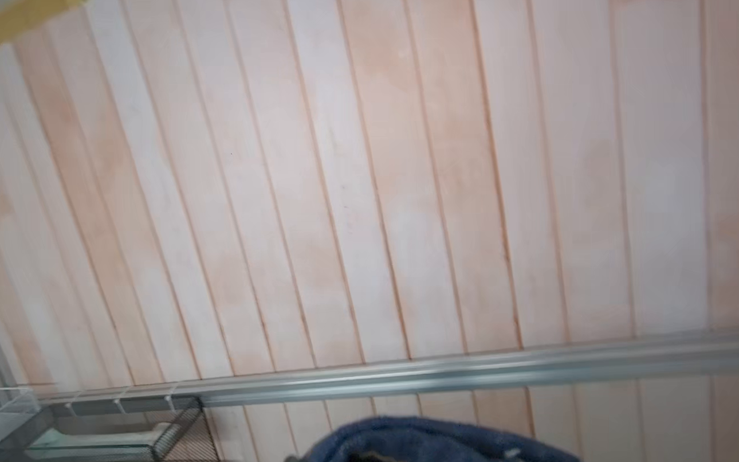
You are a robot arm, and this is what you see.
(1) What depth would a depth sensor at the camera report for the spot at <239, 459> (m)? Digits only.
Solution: 0.621
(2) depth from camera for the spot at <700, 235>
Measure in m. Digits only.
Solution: 0.472
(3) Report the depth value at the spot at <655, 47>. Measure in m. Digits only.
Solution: 0.445
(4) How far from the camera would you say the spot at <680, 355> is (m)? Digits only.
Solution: 0.475
